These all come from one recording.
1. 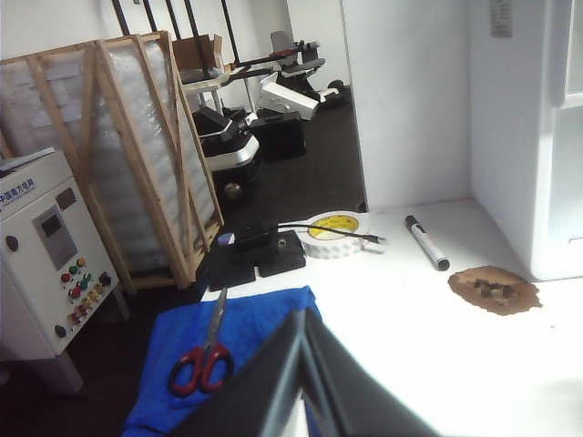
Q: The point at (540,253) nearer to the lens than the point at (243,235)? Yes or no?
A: yes
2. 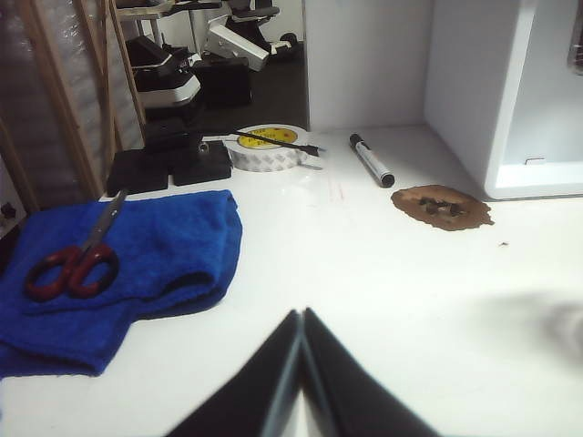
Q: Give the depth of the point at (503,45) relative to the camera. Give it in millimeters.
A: ~383 millimeters
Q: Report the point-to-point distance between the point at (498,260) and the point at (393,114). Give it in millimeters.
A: ~364 millimeters
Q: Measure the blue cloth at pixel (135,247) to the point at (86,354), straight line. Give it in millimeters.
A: ~111 millimeters
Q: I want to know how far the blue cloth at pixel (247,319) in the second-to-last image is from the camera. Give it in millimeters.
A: ~506 millimeters
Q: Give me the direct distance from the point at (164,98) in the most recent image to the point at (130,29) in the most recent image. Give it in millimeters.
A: ~580 millimeters
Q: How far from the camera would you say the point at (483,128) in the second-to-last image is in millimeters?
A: ~614 millimeters
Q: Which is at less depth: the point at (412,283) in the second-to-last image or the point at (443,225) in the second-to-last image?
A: the point at (412,283) in the second-to-last image
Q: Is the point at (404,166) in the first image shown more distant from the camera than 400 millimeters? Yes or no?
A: yes
